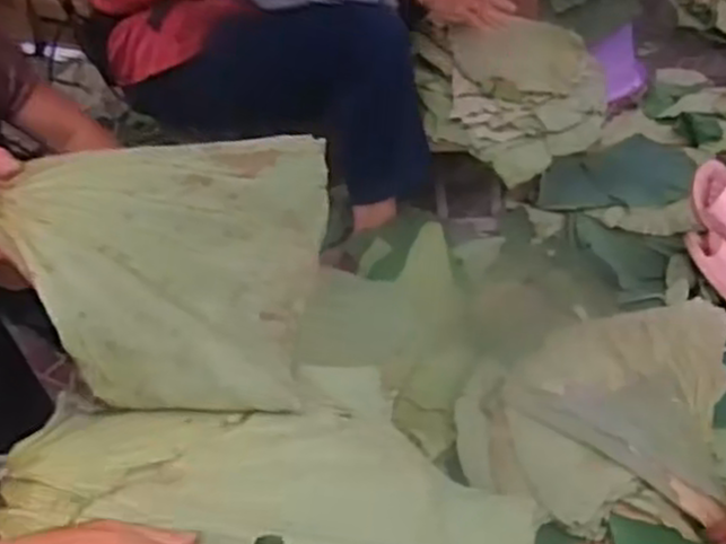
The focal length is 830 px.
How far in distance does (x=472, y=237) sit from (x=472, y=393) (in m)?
0.437

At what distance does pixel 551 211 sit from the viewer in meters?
1.647

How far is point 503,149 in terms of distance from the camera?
1.376 m

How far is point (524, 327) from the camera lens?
4.395 ft

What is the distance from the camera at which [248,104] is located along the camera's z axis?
4.991ft

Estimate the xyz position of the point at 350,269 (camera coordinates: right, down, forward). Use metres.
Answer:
(-0.018, -0.004, 1.529)

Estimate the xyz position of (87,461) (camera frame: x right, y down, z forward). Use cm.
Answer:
(-20.1, 14.2, 65.4)

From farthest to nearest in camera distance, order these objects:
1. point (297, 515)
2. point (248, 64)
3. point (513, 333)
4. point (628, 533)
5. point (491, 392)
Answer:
point (248, 64)
point (513, 333)
point (491, 392)
point (628, 533)
point (297, 515)

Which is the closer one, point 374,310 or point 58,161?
point 58,161

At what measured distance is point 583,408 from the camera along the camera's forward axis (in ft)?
3.715

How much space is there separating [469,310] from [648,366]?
32.8 centimetres

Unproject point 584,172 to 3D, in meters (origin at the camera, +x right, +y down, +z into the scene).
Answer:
(0.475, -0.215, 1.758)

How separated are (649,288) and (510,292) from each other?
0.239 metres

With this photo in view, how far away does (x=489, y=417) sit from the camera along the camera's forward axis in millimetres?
1130

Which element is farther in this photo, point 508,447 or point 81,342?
point 508,447

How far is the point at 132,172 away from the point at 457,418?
57.6cm

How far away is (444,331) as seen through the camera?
139.9cm

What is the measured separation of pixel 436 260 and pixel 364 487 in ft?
2.896

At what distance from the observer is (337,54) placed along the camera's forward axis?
142.7 cm

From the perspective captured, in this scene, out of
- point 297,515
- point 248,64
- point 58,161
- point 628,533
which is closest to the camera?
point 297,515

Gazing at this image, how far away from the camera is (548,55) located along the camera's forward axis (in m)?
1.444

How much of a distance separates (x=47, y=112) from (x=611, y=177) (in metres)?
1.066
